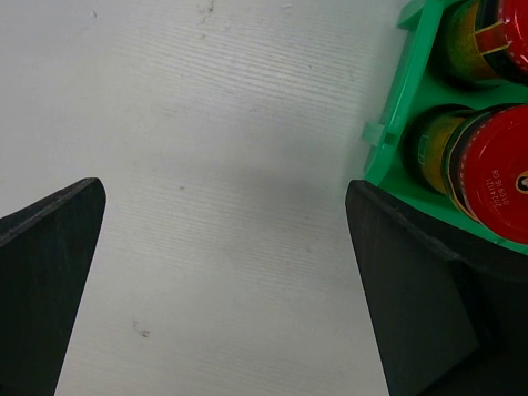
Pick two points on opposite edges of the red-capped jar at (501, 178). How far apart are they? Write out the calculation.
Physical span ≈ 6.0 cm
Edge pixels: (501, 107), (501, 236)
Span in pixels = 236 - 107 = 129 px
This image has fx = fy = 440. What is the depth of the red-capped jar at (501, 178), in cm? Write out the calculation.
Distance = focal length × physical span / span in pixels = 440 × 6.0 / 129 = 20.5 cm
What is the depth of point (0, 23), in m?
0.363
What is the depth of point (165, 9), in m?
0.347
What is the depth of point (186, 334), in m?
0.363
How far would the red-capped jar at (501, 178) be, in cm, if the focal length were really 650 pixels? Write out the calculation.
Distance = focal length × physical span / span in pixels = 650 × 6.0 / 129 = 30.2 cm
